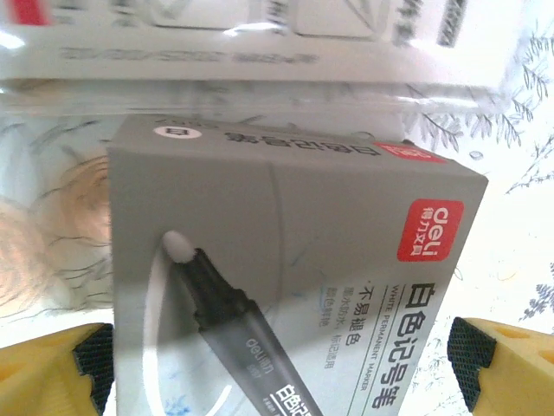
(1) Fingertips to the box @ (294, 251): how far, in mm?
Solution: 36 mm.
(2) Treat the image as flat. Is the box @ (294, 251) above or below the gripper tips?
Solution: Above.
